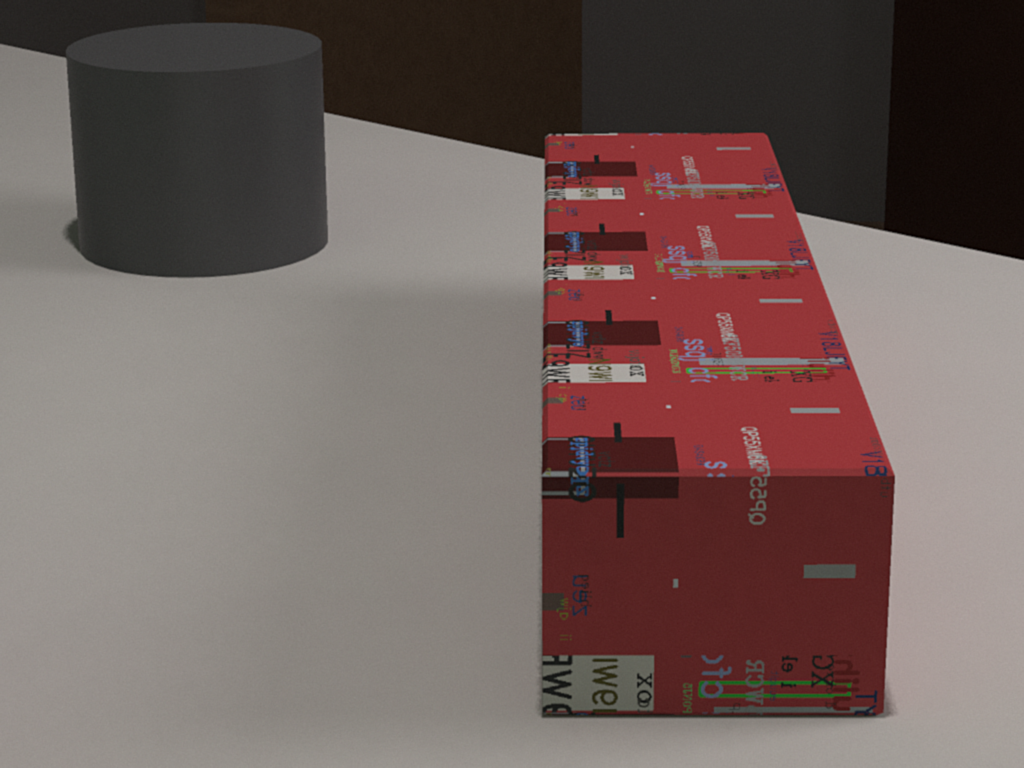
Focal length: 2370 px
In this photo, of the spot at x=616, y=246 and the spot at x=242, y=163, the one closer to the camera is the spot at x=616, y=246.
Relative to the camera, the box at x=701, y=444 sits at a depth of 32.1 centimeters.
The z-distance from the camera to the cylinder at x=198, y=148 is 51.5 centimeters.
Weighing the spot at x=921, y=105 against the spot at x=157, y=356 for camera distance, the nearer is the spot at x=157, y=356.
